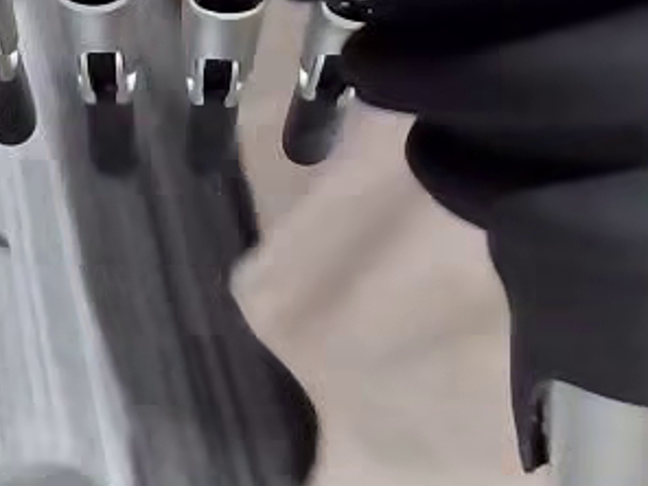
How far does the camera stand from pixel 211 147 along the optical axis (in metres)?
0.189

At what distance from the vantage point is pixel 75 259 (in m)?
0.630

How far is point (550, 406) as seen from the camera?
83 millimetres

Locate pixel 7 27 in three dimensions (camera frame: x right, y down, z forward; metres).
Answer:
(-0.066, -0.045, 0.132)

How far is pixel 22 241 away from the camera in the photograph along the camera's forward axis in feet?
2.022

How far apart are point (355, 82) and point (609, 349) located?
38 mm

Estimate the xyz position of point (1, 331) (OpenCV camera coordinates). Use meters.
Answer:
(-0.294, 0.081, 0.569)

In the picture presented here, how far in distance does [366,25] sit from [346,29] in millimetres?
63

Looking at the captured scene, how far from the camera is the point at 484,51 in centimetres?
5.9

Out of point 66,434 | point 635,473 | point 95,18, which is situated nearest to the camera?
point 635,473

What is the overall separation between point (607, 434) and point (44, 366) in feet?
1.894

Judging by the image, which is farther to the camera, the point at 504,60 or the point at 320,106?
the point at 320,106

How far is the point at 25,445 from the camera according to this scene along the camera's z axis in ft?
1.756

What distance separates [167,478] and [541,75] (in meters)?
0.586

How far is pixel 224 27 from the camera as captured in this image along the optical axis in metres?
0.146

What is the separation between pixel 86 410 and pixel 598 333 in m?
0.571

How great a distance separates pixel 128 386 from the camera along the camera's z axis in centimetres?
59.5

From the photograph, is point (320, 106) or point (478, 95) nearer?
point (478, 95)

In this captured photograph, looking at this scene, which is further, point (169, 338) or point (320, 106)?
point (169, 338)

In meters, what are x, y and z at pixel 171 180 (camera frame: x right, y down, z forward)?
(-0.170, -0.069, 0.718)

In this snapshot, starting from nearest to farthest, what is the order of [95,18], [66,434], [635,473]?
[635,473] < [95,18] < [66,434]

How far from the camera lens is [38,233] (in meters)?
0.626

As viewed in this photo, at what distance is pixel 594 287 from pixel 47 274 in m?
0.618
